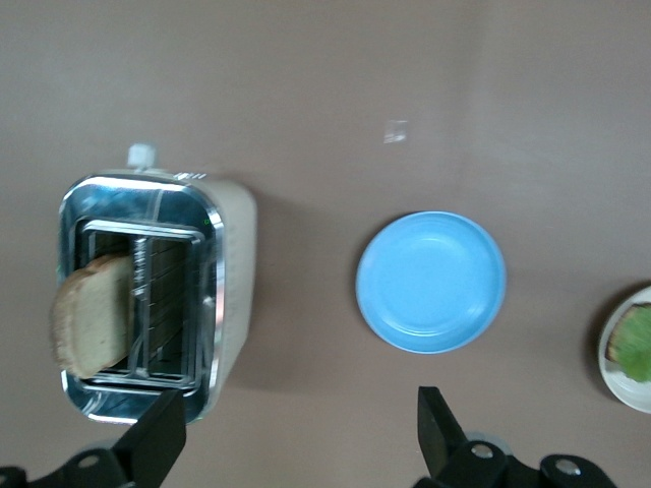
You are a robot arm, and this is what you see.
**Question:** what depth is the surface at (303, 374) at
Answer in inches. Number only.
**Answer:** 22.7

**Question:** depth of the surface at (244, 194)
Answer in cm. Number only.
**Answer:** 48.8

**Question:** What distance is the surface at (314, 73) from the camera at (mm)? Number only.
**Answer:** 503

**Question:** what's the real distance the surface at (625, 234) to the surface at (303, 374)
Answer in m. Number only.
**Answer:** 0.496

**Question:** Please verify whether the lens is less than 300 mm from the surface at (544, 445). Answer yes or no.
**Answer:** No.

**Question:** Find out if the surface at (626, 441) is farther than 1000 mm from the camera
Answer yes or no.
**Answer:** No.

